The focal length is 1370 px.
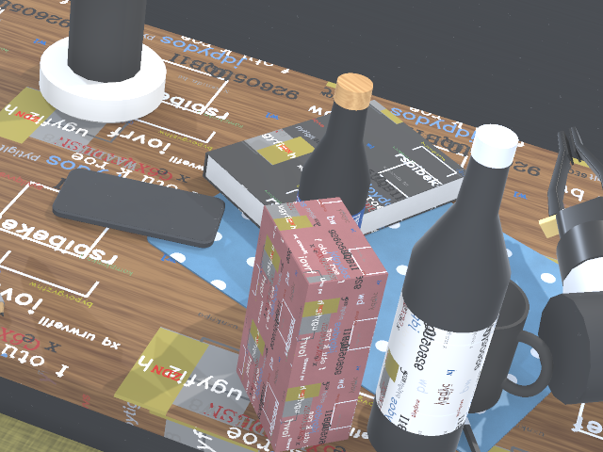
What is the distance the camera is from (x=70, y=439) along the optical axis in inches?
90.91

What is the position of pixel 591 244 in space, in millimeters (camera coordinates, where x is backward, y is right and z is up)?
(-1187, 251, -16)

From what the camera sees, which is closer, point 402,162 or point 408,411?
point 408,411

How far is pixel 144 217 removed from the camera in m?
1.30

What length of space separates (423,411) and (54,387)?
1.020 ft

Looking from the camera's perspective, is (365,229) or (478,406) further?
(365,229)

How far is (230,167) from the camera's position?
1346mm

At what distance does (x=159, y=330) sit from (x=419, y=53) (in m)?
0.65

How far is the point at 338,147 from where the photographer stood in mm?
1138

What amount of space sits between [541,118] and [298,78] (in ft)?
1.07

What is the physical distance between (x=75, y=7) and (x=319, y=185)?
0.39m

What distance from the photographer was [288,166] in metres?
1.36

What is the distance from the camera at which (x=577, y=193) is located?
1.46 m

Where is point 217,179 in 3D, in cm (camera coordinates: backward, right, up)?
(-136.3, -8.4, 4.6)

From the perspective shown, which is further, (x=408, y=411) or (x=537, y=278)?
(x=537, y=278)

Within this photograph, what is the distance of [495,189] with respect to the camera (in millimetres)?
964

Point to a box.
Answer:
(309, 322)

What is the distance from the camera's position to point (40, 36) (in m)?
1.55
